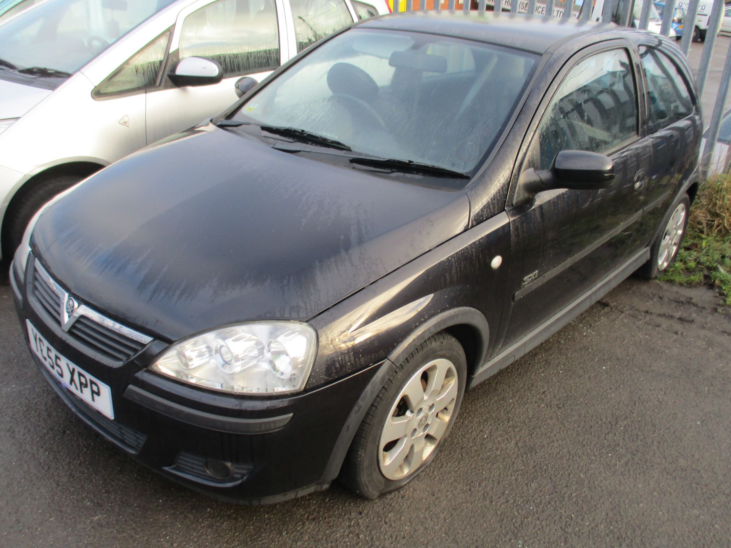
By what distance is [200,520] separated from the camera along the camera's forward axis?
2208mm

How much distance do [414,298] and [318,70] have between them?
1.61m

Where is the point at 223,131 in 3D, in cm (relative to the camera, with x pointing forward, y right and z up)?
(300, -68, 68)

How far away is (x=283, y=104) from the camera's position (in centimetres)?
309

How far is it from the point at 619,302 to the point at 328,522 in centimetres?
255

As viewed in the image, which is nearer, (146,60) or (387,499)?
(387,499)

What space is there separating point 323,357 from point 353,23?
2.24 metres

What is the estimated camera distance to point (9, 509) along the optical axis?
218 centimetres

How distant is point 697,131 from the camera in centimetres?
383

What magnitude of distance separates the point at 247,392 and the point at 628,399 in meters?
2.04

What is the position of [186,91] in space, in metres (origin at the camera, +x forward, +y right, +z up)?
(4.05, -1.15, 1.18)

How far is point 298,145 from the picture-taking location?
276 centimetres

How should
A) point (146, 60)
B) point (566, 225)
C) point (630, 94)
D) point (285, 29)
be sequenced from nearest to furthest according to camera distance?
1. point (566, 225)
2. point (630, 94)
3. point (146, 60)
4. point (285, 29)

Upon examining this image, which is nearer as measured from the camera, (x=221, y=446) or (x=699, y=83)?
(x=221, y=446)

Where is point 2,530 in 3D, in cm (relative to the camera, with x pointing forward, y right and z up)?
(210, -121, -86)

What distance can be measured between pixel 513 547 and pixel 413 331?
86cm

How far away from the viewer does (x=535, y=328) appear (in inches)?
115

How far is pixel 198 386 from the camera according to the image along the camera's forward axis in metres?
1.85

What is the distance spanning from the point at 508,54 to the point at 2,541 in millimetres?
2703

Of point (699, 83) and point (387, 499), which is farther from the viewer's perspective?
point (699, 83)

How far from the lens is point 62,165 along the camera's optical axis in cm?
354

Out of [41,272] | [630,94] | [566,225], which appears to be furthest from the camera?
[630,94]

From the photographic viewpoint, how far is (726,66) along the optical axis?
5.01m
